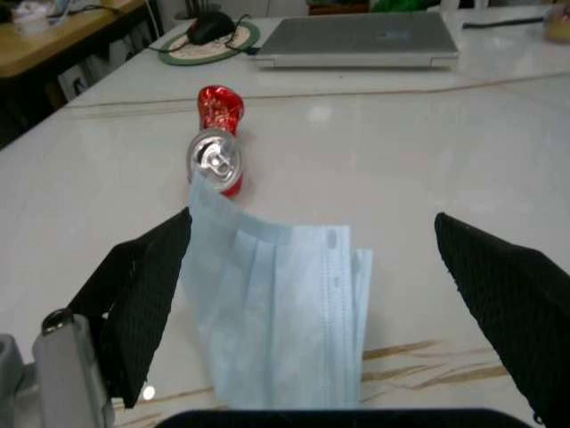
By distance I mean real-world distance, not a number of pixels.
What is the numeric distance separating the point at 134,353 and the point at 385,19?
0.609 m

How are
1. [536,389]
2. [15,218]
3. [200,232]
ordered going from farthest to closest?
[15,218], [200,232], [536,389]

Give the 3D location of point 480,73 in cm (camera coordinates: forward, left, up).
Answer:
(40.2, -27.7, 14.7)

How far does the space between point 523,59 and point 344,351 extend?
469 mm

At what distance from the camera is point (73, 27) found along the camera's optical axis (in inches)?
39.40

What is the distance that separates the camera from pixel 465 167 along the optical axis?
0.282 m

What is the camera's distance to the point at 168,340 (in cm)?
19.8

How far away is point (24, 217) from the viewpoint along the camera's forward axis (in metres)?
0.299

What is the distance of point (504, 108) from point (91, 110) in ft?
1.919

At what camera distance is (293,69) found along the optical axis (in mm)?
472

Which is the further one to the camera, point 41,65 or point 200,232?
point 41,65

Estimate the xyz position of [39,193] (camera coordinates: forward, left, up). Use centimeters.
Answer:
(32.3, 27.8, 1.6)

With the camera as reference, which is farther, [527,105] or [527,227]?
[527,105]

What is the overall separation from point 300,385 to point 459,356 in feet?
0.332

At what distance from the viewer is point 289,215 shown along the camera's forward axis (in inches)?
10.40

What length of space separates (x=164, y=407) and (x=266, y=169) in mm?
194

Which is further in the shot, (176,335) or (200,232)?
(176,335)

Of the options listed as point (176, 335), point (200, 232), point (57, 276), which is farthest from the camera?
point (57, 276)

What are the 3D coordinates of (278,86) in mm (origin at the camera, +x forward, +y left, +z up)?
(439, 8, 144)

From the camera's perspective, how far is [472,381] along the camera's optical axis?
165 millimetres

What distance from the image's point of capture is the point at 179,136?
0.374 meters

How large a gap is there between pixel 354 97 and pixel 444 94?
0.117m

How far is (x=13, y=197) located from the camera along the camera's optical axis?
0.325m
